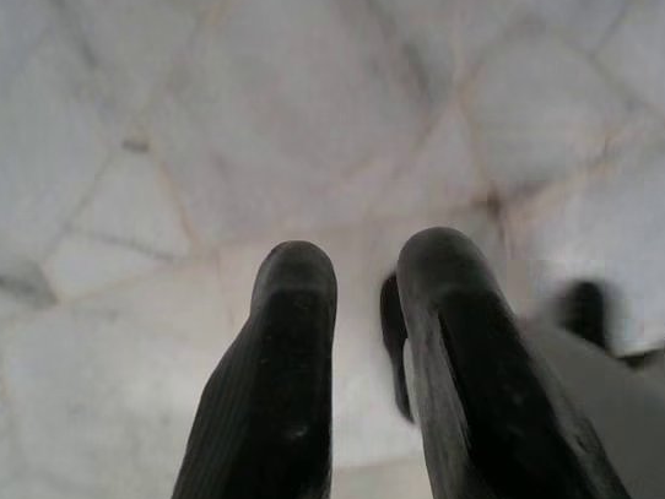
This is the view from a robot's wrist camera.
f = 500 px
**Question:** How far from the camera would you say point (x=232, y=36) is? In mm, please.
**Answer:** about 617 mm

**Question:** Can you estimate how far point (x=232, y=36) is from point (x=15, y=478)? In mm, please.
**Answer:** about 646 mm

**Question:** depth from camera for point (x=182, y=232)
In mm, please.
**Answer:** about 636 mm

